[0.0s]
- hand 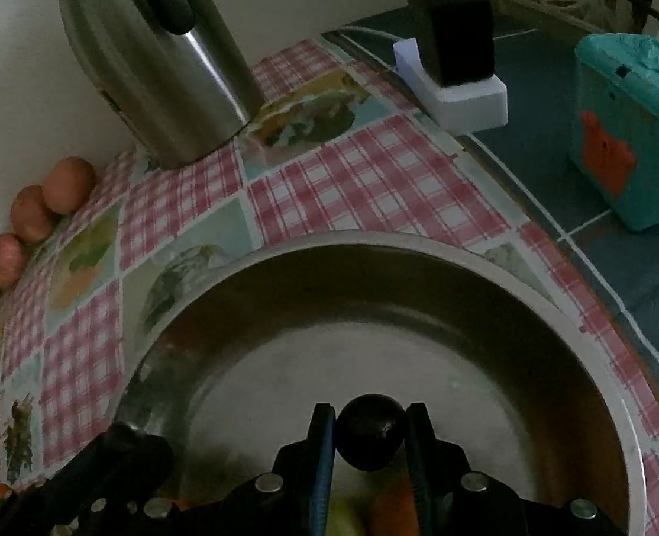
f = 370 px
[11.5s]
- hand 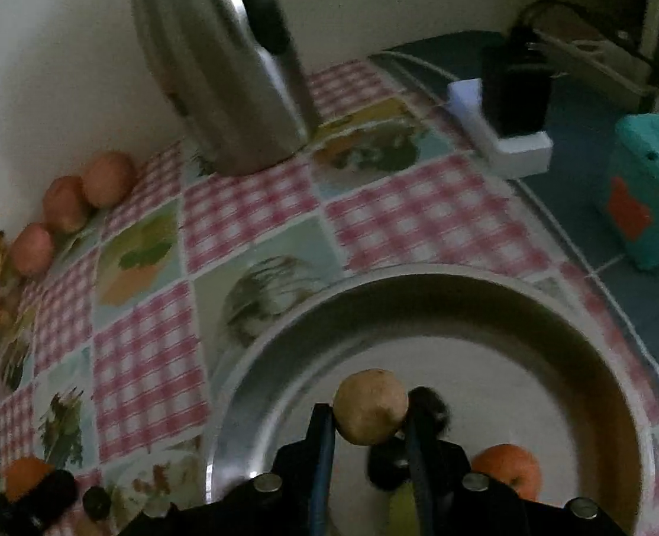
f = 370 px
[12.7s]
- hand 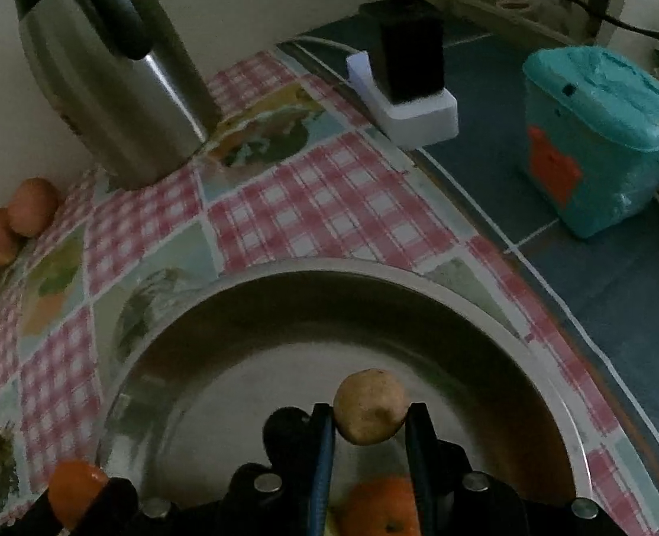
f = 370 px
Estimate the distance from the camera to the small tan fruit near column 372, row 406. 4.2 in
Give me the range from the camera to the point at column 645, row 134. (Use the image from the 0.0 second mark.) 4.2 in
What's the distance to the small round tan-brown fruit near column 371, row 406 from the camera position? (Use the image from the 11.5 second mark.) 4.1 in
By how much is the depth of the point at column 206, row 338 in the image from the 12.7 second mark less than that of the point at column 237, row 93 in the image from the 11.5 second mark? 4.0 in
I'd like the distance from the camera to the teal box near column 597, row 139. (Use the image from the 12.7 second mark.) 4.7 in
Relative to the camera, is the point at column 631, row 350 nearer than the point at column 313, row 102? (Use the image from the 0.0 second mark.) Yes
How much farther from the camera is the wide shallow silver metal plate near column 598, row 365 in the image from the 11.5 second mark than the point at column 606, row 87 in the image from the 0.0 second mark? 1.1 in
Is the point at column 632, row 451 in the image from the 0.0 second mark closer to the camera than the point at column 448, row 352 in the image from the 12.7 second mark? Yes
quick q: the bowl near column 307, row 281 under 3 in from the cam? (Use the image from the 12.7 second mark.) No
